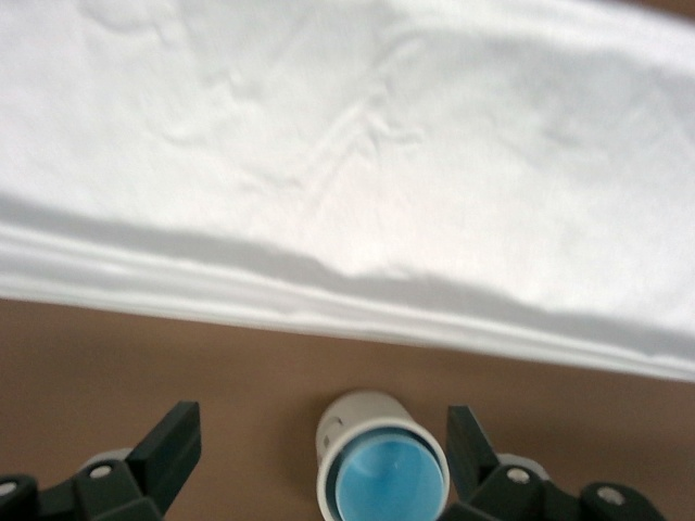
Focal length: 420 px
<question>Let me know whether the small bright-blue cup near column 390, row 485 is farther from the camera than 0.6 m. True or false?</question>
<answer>false</answer>
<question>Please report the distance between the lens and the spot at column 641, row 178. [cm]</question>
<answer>41.1 cm</answer>
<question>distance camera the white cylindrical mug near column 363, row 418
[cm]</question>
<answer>31.3 cm</answer>
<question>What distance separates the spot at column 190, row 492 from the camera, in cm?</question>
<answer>35.6 cm</answer>
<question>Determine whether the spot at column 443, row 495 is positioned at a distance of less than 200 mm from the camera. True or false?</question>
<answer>false</answer>
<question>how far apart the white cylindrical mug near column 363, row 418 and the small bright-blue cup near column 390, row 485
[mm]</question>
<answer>49 mm</answer>
